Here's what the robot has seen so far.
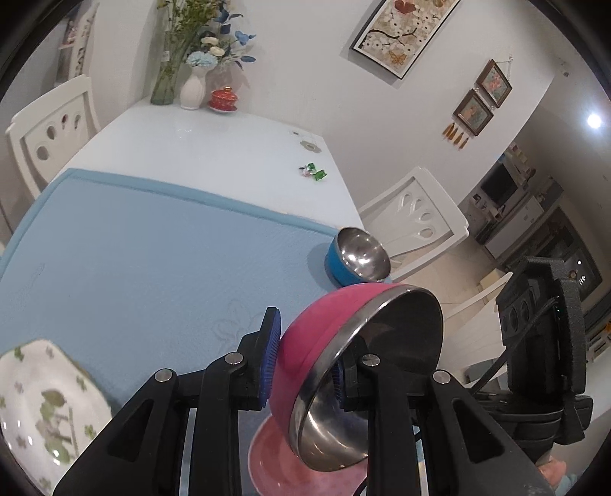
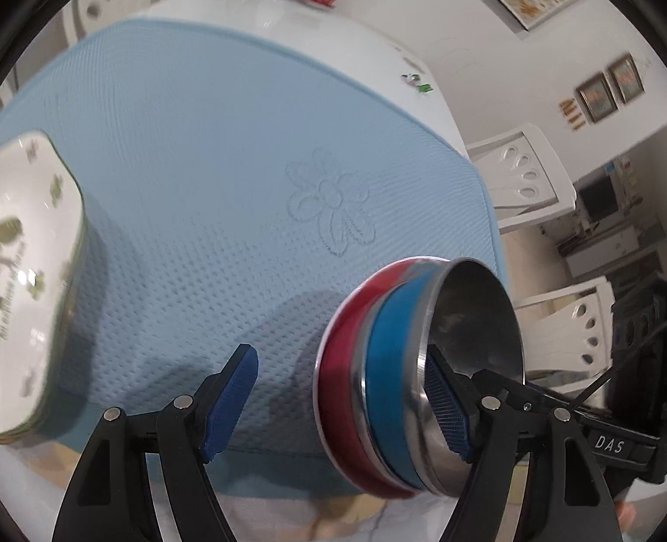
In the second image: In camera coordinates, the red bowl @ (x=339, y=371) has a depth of 4.2 inches.
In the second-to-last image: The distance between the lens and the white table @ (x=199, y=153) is 19.1 inches.
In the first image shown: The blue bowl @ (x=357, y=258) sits 16.6 inches from the camera.
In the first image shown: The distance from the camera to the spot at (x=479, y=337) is 27.2 inches.
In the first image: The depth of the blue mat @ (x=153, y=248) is 11.2 inches.
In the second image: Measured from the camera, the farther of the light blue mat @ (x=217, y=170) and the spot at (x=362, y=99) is the spot at (x=362, y=99).
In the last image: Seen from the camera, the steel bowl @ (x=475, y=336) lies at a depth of 6.5 inches.
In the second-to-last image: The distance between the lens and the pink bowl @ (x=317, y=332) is 3.7 inches.
